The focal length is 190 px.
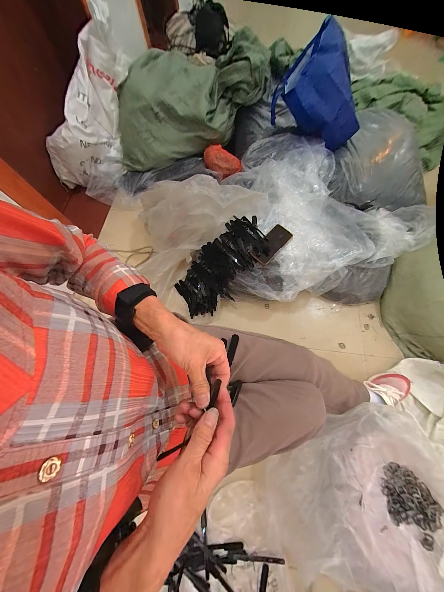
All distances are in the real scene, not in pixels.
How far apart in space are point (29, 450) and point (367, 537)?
66.3cm

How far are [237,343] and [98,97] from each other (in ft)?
3.667

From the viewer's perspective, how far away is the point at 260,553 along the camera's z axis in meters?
0.543

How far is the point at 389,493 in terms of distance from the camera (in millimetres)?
443

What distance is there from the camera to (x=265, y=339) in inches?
18.51

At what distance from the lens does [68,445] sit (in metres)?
0.140

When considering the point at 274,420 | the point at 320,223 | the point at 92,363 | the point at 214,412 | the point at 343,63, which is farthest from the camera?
the point at 343,63

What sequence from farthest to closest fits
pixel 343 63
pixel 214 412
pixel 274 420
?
1. pixel 343 63
2. pixel 274 420
3. pixel 214 412

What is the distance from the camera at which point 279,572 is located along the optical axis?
20.95 inches

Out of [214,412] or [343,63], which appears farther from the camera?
[343,63]

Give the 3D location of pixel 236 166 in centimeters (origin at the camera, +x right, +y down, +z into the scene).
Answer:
(7.0, -61.7, 92.4)

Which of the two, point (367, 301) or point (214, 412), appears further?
point (367, 301)

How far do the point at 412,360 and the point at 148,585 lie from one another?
2.960 ft

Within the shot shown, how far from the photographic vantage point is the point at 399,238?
76.2 cm

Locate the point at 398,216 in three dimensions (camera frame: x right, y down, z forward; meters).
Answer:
(0.736, -0.333, 0.814)

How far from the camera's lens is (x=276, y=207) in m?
0.745

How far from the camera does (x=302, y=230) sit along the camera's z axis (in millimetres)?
708

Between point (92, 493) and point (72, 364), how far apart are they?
3.81 inches

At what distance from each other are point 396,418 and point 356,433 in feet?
0.329

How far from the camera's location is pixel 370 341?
74.6 centimetres

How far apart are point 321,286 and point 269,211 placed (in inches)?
13.39

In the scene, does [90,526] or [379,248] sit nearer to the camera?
[90,526]

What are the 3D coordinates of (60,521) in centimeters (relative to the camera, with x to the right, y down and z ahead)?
(-10.5, 14.7, 12.7)
